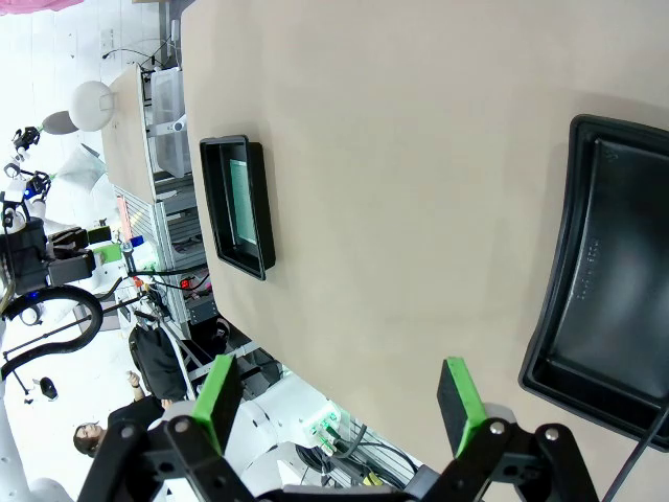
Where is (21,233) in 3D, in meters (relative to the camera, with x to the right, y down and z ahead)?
(-0.390, -0.034, 0.350)

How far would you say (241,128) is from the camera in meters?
0.468

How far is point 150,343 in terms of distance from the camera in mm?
1676

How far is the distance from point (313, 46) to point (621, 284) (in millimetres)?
337

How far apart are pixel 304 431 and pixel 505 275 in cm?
61.9

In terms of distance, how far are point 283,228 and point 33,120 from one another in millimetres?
2974

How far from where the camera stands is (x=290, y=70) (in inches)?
14.31

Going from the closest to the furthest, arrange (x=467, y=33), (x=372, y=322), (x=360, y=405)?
1. (x=467, y=33)
2. (x=372, y=322)
3. (x=360, y=405)

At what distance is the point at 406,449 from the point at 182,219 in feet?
6.675

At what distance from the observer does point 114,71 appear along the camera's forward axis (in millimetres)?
2419

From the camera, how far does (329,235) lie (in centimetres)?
40.2

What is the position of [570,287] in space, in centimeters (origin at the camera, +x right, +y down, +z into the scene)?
(15.9, 1.7, 21.7)

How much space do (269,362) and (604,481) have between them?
114.96 inches

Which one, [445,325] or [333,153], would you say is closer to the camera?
[445,325]

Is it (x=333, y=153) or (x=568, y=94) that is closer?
(x=568, y=94)

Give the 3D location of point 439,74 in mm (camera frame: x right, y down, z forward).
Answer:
(79, -138, 247)

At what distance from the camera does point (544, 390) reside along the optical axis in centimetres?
22.6

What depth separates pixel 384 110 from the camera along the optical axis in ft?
0.973

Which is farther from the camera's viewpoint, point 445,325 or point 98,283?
point 98,283

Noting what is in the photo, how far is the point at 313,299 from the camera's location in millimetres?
465

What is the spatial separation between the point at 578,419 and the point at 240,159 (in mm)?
489

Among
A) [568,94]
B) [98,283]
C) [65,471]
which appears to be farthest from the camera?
[65,471]

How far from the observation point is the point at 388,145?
30.6 centimetres
